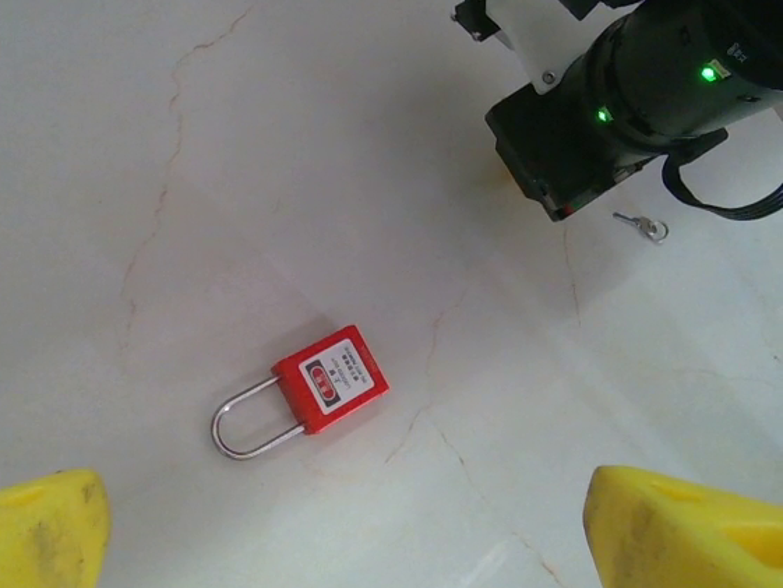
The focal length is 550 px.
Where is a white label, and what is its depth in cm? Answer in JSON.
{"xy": [338, 376], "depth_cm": 26.8}
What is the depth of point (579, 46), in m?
0.254
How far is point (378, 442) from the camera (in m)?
0.285
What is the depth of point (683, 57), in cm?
18.0
